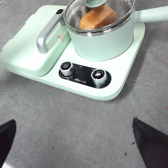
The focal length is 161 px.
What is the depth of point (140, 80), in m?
0.399
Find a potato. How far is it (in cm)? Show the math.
Position in the image: (98, 16)
Opposite edges: (79, 23), (115, 11)
Size in the image = sqrt((115 - 79)**2 + (23 - 11)**2) = 38 px
Real size ~ 8.2 cm
Depth = focal length * real size / size in the image = 161 * 8.2 / 38 = 34.7 cm
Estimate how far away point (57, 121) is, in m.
0.397
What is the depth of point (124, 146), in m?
0.329
